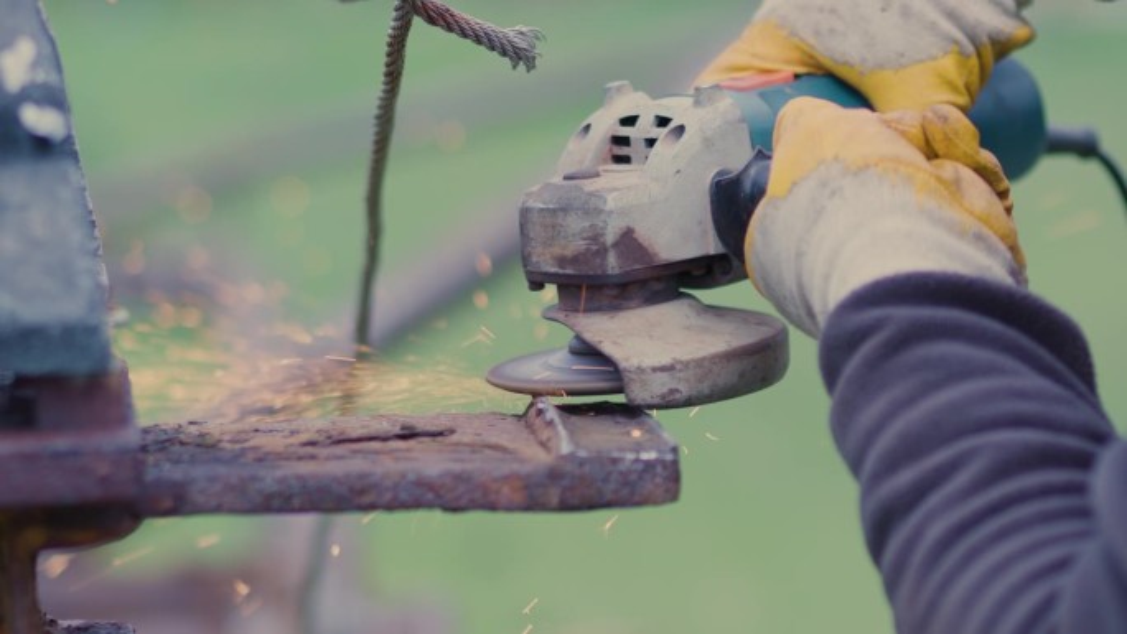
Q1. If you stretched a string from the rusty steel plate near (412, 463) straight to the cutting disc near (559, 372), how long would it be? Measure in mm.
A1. approximately 176 mm

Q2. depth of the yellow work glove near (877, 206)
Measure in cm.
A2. approximately 89.5 cm

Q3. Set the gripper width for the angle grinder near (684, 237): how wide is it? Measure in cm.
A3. approximately 14.2 cm

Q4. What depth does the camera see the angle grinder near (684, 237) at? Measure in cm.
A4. approximately 104.0 cm

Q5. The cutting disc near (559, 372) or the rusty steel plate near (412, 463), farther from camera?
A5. the cutting disc

